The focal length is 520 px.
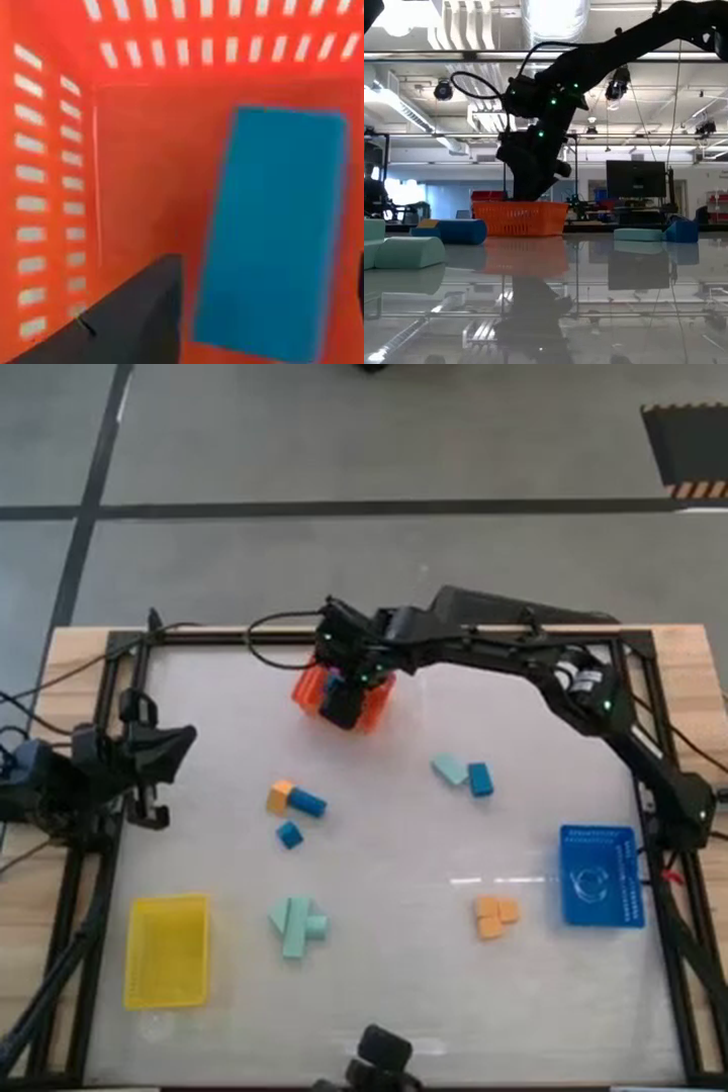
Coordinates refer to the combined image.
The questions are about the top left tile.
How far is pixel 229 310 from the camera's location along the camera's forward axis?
0.415 feet

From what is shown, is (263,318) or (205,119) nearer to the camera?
(263,318)

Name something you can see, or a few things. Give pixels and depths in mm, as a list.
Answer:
- orange tray [32, 196]: 126 mm
- blue bar [271, 232]: 129 mm

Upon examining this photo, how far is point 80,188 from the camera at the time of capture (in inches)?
6.08

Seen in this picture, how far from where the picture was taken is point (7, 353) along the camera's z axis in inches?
4.29

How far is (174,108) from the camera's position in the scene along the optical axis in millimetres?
166

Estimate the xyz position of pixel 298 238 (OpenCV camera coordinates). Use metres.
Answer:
(0.029, 0.014, 0.128)

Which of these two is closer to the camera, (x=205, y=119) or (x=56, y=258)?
(x=56, y=258)

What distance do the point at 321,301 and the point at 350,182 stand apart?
50 mm

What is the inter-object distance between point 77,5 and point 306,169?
70 mm

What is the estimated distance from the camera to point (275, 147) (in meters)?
0.13

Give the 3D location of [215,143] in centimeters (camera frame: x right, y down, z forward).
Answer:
(1.1, -1.2, 16.4)

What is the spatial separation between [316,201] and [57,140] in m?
0.07

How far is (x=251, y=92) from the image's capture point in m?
0.17

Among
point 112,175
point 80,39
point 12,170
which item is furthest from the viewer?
point 112,175

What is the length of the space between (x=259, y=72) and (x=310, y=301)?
7.5 centimetres

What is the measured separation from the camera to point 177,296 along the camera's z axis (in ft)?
0.30

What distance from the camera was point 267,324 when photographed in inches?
4.93
